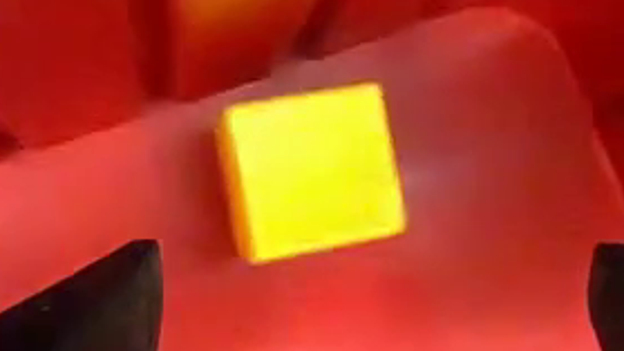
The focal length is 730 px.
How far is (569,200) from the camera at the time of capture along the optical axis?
17.5 cm

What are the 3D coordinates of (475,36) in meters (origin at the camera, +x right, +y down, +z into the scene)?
(0.039, -0.034, 0.174)

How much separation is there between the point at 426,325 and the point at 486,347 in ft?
0.05

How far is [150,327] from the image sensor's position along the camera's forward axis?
10.0 centimetres

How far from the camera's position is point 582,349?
0.17 m

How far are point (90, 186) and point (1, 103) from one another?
0.04 meters

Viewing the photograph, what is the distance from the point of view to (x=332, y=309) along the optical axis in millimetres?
165

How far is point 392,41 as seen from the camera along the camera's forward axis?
0.561 feet

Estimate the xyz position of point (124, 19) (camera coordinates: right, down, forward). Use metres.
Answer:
(-0.026, -0.022, 0.100)

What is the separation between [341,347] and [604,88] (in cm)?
8.7

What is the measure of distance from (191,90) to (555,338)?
0.338 ft

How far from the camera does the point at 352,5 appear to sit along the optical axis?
132 millimetres

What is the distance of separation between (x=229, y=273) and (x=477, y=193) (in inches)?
2.41

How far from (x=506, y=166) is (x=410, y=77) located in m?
0.03

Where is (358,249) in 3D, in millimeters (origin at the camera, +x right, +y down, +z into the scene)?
(11, 17, 167)

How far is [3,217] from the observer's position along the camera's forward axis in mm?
154

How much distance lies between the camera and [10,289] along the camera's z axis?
155mm

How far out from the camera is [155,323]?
103 mm
